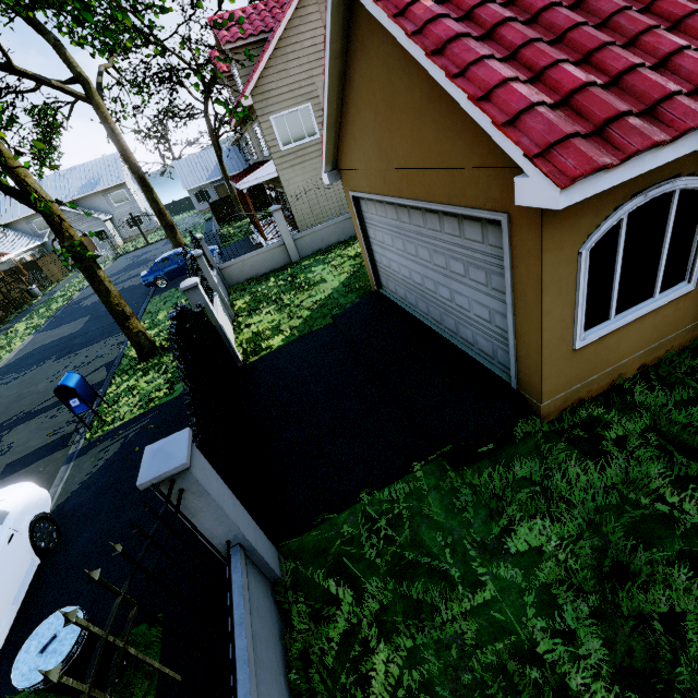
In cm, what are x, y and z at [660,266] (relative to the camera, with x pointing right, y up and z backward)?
(390, 103, -437)

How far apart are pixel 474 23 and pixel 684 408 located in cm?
513

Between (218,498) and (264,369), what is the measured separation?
5.41 m

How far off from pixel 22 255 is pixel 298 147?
38585 mm

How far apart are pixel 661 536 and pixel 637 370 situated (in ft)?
8.29

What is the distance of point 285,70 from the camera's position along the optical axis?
15125 millimetres

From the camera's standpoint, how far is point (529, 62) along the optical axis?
325 centimetres

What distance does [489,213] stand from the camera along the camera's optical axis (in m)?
4.03

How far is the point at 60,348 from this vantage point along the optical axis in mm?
15789

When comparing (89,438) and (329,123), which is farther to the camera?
(89,438)

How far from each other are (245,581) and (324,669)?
1212 mm

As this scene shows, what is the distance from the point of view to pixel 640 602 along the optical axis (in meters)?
3.09

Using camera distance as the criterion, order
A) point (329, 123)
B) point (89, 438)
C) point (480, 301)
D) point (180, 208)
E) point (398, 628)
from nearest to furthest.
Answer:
point (398, 628) < point (480, 301) < point (329, 123) < point (89, 438) < point (180, 208)

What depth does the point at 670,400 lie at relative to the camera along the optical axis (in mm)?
4422

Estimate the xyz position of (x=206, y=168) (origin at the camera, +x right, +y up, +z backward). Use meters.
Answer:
(-18.44, 23.39, -45.22)

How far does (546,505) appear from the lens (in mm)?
4070

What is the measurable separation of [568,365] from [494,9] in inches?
160

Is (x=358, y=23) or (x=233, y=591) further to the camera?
(x=358, y=23)

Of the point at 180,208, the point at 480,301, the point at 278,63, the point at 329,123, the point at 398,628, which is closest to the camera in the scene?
the point at 398,628

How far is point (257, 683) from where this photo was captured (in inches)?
112

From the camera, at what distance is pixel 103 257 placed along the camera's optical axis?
1534 inches

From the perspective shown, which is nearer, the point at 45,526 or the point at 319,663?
the point at 319,663

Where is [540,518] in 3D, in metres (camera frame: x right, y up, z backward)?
(2.18, -1.94, -3.98)
